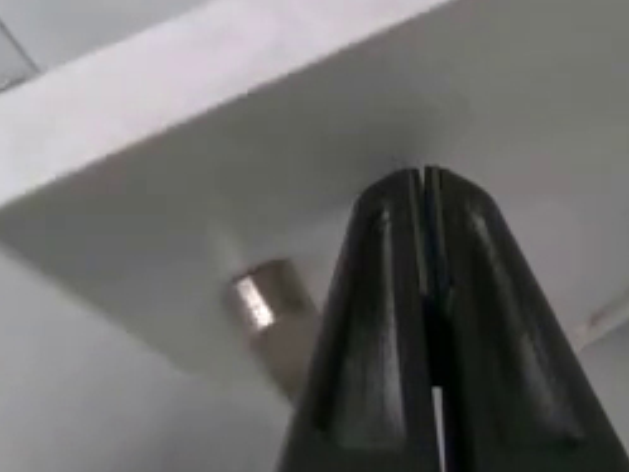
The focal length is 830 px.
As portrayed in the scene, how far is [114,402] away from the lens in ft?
3.206

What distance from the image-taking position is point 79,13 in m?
0.600

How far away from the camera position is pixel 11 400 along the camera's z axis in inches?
38.93

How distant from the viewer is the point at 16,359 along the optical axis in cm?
99.9

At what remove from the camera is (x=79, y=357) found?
0.994 m

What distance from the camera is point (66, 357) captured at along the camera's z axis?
995 millimetres
